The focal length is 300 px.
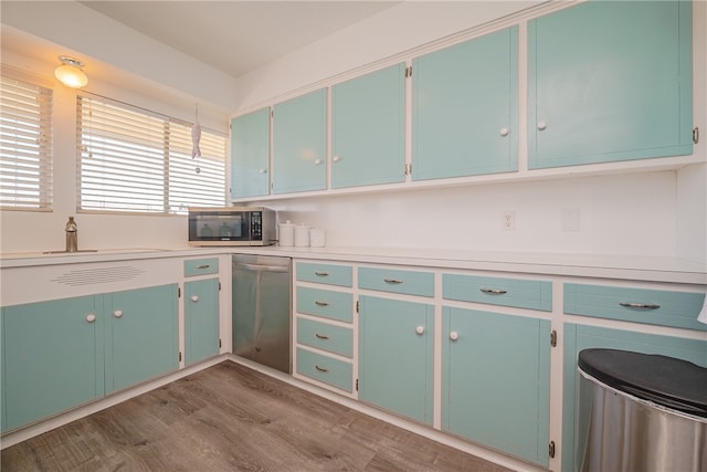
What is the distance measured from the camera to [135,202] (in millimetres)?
2469

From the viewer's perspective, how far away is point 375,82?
2.03m

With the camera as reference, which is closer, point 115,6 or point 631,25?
point 631,25

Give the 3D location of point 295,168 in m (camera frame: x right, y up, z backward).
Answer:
(-0.48, 0.56, -2.48)

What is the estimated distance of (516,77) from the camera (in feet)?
5.16

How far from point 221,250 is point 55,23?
1695mm

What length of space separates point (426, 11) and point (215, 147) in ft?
7.49

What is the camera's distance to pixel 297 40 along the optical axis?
2.35 m

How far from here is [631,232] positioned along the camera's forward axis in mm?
1579

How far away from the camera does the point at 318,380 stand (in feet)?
6.58

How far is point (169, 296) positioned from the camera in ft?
6.97

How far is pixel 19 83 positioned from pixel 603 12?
331 cm

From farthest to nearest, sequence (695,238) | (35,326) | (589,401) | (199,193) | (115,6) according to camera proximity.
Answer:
(199,193) → (115,6) → (35,326) → (695,238) → (589,401)

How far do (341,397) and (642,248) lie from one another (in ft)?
6.22

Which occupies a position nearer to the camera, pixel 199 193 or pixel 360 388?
pixel 360 388

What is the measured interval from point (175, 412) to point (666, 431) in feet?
7.39

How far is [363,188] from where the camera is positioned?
6.94 ft

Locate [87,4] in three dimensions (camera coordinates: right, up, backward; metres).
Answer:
(-1.72, 1.49, -1.93)

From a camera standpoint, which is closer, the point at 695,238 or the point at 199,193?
the point at 695,238

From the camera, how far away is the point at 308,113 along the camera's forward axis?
7.79 ft

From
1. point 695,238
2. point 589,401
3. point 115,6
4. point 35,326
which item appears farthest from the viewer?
point 115,6

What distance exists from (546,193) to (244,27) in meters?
2.36

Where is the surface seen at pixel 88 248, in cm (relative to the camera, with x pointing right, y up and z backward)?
(-193, -9, -219)
